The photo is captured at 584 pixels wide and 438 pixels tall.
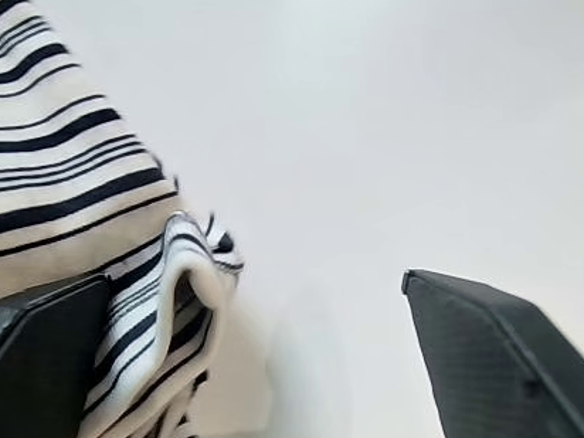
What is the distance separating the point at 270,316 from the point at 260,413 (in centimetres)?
2.7

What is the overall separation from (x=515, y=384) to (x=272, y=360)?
0.220ft

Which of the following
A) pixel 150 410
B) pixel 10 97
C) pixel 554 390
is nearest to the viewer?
pixel 554 390

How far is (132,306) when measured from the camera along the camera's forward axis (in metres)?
0.09

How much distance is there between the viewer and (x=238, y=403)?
10.4 cm

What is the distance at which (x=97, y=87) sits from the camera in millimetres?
134

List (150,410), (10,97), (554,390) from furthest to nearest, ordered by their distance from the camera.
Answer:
(10,97) → (150,410) → (554,390)

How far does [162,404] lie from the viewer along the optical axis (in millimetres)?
89

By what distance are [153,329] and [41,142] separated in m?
0.06

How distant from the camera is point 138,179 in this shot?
11.1 centimetres

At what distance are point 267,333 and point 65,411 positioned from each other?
0.189 feet

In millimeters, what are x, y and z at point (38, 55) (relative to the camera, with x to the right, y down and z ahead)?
(-78, -50, 133)

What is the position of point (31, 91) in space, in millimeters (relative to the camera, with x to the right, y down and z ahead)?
(-75, -37, 123)

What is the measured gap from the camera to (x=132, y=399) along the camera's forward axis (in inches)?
3.22

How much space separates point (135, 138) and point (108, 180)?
18mm

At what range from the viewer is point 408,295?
102 millimetres

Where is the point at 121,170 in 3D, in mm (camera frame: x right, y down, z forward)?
(-45, -13, 112)

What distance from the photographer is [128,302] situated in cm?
9.2

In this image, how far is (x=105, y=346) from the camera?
0.09m

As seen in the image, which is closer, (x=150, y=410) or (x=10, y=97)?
(x=150, y=410)

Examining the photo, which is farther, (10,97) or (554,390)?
(10,97)

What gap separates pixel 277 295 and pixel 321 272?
0.062 ft
